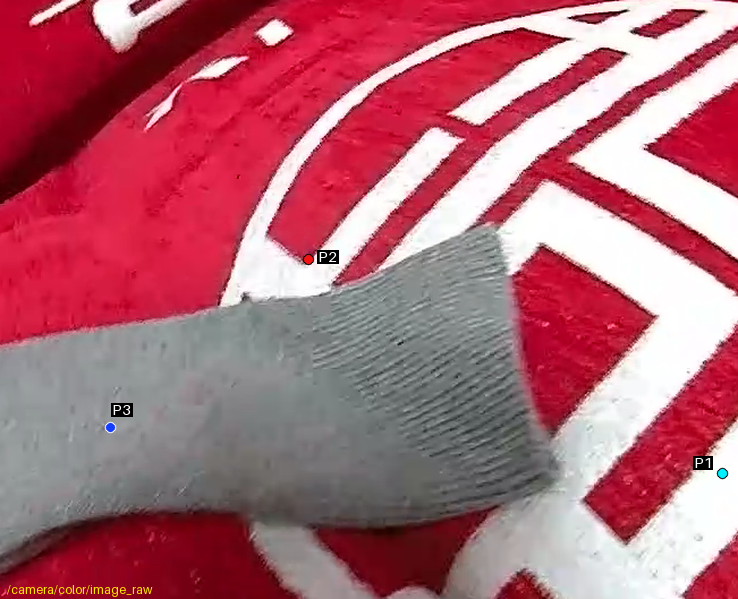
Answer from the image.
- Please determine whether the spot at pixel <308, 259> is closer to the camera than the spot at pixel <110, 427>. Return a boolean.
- false
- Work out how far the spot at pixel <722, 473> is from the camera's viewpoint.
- 0.14 meters
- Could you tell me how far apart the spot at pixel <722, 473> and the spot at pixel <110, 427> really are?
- 0.17 meters
